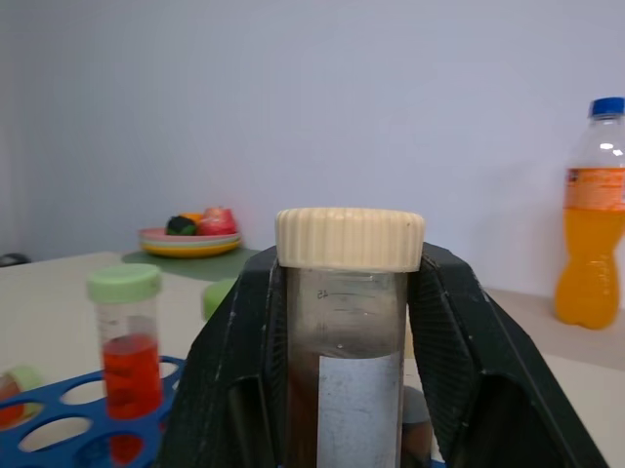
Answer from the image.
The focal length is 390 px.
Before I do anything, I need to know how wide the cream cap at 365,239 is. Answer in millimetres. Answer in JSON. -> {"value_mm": 12}
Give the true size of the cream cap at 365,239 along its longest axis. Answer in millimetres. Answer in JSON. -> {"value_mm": 31}
